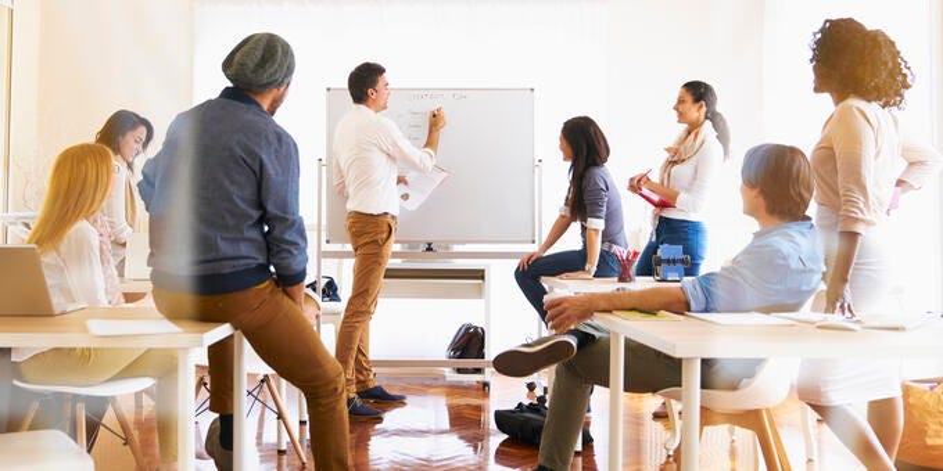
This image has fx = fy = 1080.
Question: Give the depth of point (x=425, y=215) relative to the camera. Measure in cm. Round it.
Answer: around 607 cm

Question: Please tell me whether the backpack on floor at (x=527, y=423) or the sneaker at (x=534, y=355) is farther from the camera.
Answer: the backpack on floor

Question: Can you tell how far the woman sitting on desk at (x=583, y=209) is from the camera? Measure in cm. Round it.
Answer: around 483 cm

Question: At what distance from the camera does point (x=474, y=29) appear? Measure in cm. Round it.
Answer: around 680 cm

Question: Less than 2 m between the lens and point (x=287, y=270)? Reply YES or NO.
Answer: NO

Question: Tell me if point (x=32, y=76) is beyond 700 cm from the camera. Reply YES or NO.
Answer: NO

